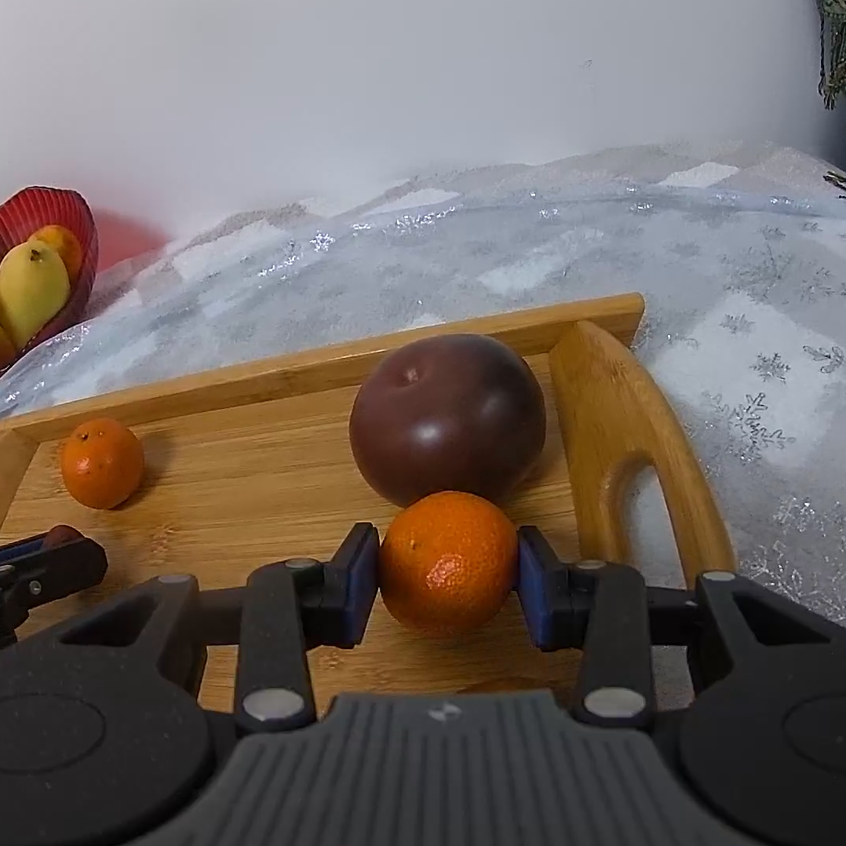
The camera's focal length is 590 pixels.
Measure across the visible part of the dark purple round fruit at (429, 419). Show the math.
Physical size ~ 6.4 cm
Edge pixels: (349, 425), (544, 412)
Size in pixels = sqrt((544 - 349)**2 + (425 - 412)**2) = 195 px
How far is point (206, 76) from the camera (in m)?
0.452
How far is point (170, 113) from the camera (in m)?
0.475
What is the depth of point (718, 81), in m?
0.449
